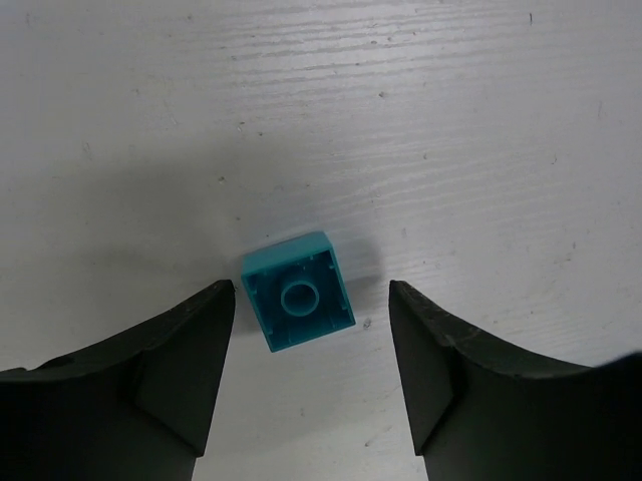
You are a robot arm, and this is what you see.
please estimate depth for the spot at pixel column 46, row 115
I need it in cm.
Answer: approximately 12.6 cm
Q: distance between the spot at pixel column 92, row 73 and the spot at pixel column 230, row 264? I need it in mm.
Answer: approximately 77 mm
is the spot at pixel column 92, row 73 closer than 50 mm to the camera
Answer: no
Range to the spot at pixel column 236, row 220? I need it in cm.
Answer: approximately 14.5 cm
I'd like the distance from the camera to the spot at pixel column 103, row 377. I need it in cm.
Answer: approximately 6.5 cm
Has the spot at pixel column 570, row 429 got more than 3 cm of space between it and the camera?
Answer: yes
